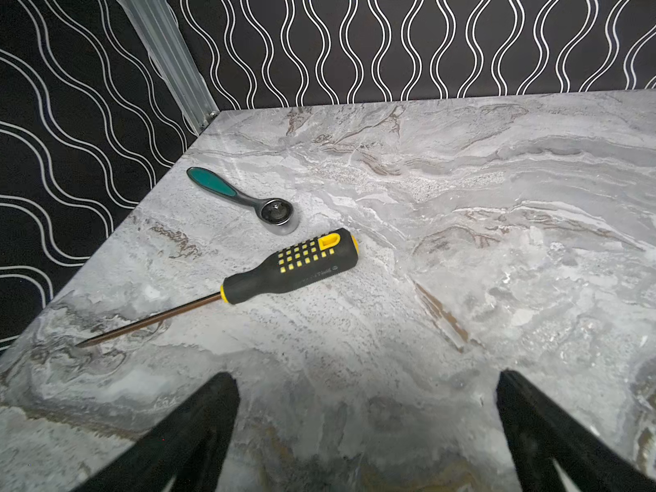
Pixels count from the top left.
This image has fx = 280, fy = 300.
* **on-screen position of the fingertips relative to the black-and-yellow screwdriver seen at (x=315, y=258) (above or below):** below
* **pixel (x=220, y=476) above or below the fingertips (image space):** below
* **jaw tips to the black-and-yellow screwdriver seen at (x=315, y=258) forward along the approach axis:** 0.10 metres
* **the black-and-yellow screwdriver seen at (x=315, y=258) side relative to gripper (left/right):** left
